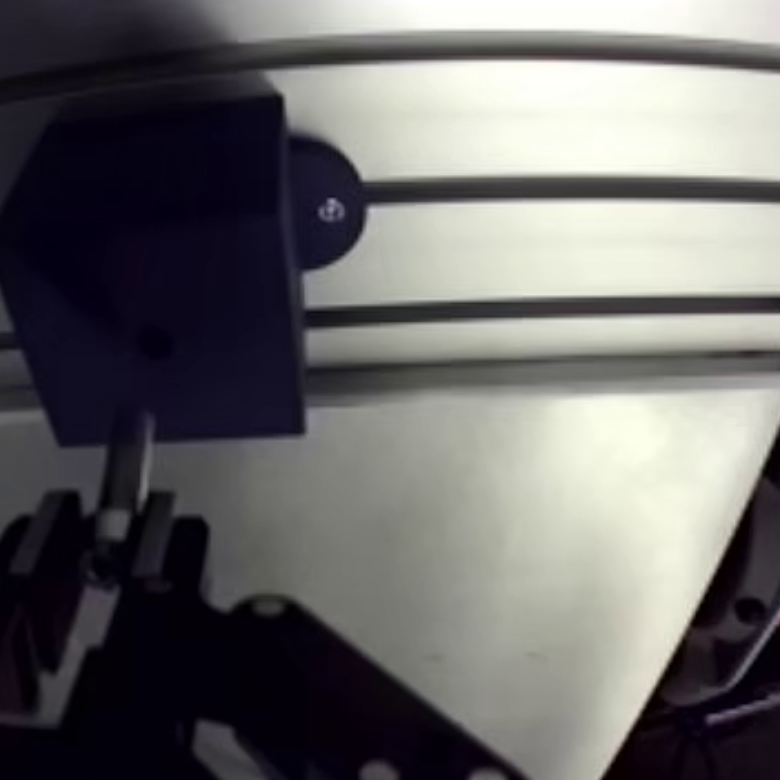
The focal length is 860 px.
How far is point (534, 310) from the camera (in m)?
0.297
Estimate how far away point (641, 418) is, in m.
0.316
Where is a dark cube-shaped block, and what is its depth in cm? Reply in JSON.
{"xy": [141, 238], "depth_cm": 19.9}
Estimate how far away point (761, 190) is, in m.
0.254
